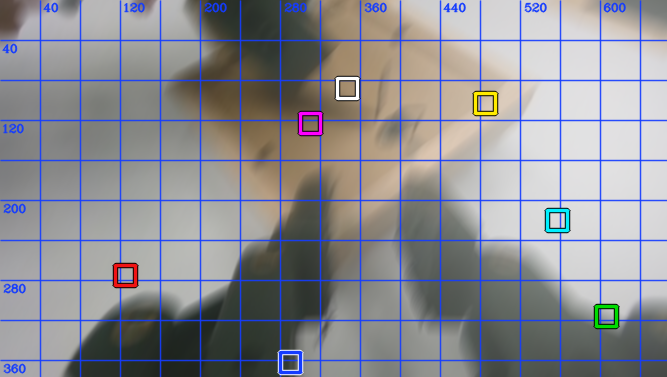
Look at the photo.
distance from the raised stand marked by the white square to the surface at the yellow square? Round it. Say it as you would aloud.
Six centimetres
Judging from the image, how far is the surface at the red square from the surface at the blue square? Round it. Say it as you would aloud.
Twelve centimetres
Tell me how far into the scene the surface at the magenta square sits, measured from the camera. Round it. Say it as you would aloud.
Fifteen centimetres
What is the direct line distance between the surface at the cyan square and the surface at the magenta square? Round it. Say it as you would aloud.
Twelve centimetres
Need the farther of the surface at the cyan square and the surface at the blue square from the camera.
The surface at the cyan square
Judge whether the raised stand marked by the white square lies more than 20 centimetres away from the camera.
No
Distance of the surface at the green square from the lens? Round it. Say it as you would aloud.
Thirteen centimetres
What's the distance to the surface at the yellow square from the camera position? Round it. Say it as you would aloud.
Fifteen centimetres
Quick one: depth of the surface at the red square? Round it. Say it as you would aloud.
Thirteen centimetres
